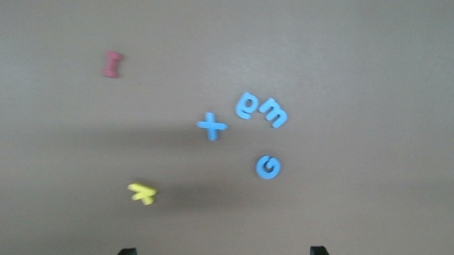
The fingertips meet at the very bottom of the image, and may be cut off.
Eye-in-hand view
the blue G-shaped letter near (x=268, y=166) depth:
41 centimeters
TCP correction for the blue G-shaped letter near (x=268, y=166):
5 centimeters to the right; 0 centimeters up
